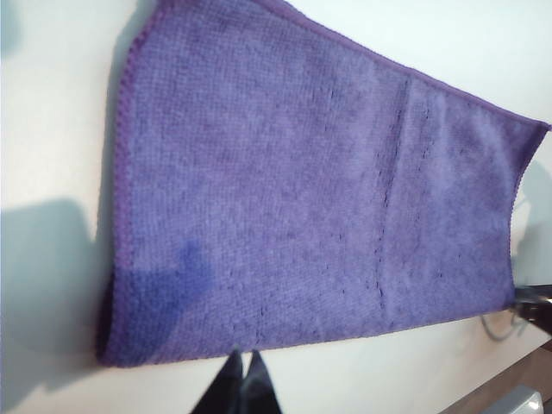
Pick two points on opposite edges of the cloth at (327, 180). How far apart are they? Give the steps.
True span ≈ 14.2 cm
Edges: (314, 341), (340, 35)
Span in the image = √((340 − 314)² + (341 − 35)²) = 307 px
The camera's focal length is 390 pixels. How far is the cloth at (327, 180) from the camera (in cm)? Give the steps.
Distance = focal length × true span / span in the image = 390 × 14.2 / 307 = 18.0 cm
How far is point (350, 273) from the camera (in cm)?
20.4
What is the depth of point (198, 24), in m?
0.132
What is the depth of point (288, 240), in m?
0.173
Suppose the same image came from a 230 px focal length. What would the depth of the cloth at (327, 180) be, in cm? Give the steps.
Distance = focal length × true span / span in the image = 230 × 14.2 / 307 = 10.6 cm
